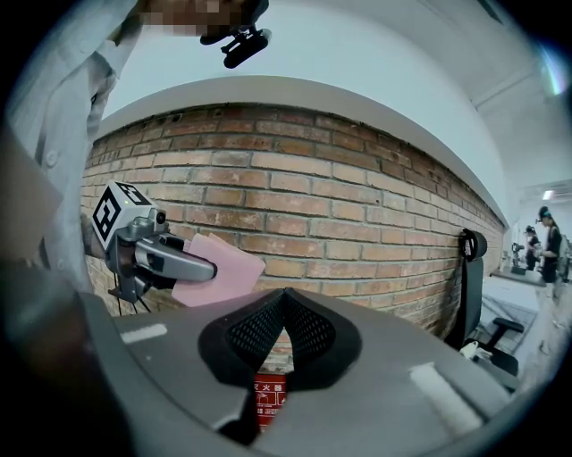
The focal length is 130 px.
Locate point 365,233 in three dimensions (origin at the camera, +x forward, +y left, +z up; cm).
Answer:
(38.8, -24.7, -2.8)

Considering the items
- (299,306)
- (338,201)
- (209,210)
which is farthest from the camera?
(338,201)

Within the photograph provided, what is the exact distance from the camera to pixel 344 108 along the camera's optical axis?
30.7cm

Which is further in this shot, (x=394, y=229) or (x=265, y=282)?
(x=394, y=229)

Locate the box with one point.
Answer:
(268, 398)

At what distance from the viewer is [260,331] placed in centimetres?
7.4

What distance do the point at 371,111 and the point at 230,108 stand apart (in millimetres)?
453

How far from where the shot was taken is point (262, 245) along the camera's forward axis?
36.3 centimetres

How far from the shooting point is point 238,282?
0.16 metres

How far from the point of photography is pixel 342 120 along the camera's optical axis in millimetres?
390

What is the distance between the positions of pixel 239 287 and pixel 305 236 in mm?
248

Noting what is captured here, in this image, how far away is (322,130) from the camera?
38.4 centimetres

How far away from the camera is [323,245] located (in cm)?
37.8

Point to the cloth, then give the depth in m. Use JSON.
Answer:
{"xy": [222, 269], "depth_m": 0.155}

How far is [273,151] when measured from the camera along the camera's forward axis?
0.37 metres

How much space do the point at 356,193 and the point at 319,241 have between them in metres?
0.19

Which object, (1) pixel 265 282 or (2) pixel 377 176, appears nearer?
(1) pixel 265 282

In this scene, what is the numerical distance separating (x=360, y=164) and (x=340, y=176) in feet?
0.30

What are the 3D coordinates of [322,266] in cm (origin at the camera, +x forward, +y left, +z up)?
(37.5, -10.1, -12.2)
